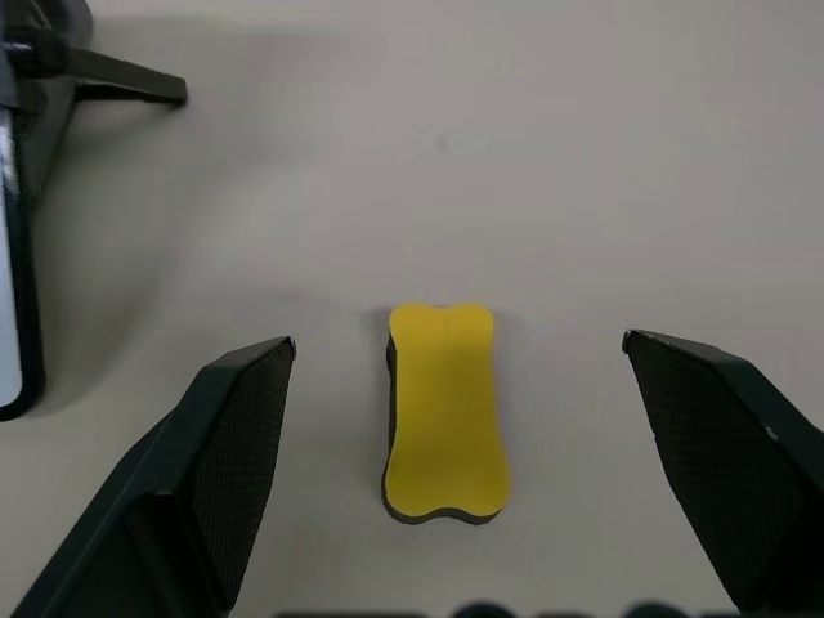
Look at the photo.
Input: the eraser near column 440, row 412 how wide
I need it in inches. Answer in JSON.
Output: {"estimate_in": 1.3}
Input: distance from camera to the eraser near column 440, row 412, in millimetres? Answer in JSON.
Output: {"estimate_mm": 162}
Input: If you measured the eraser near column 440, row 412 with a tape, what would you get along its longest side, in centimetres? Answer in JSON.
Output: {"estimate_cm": 6.9}
